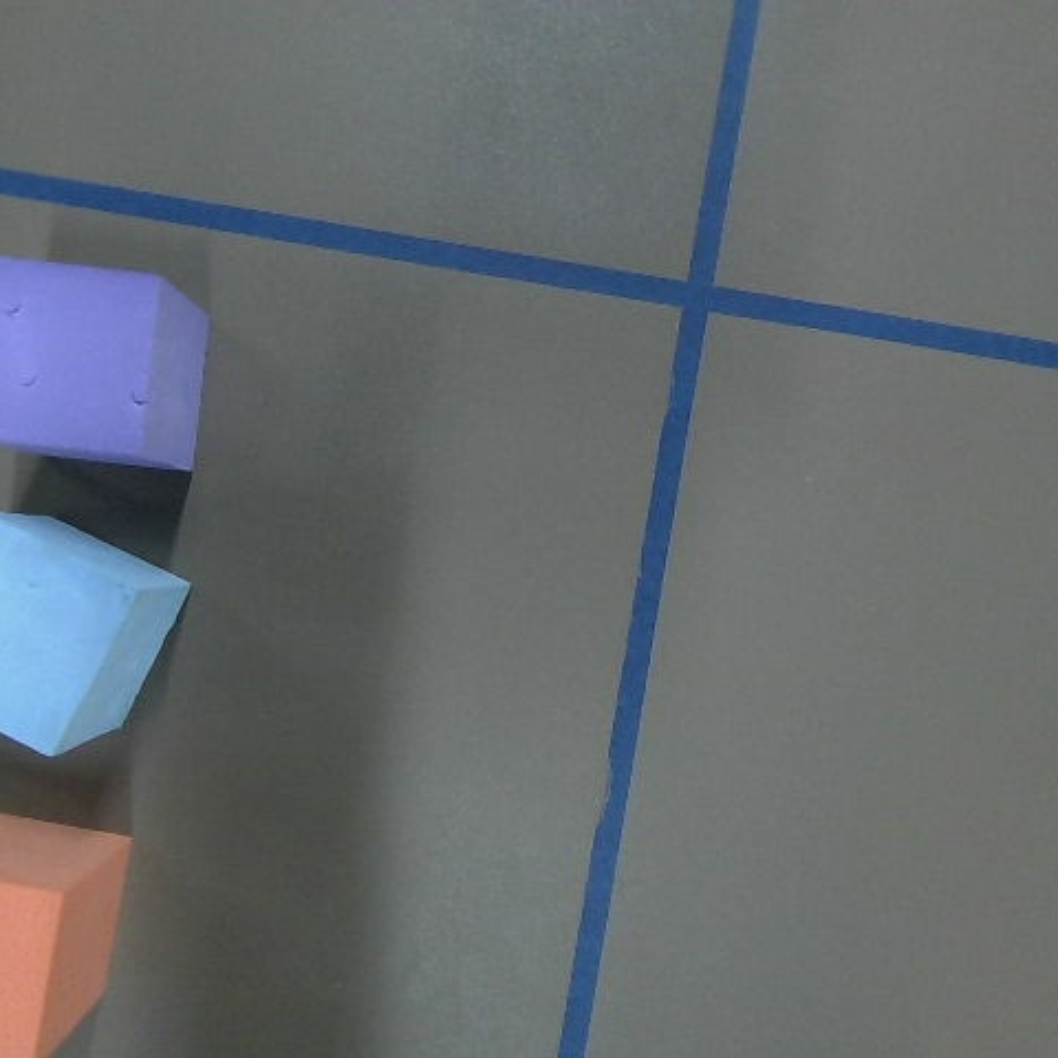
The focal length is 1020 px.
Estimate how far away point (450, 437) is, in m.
0.392
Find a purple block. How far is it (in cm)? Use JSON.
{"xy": [82, 362], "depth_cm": 33.2}
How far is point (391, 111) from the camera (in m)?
0.395
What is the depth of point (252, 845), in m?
0.387
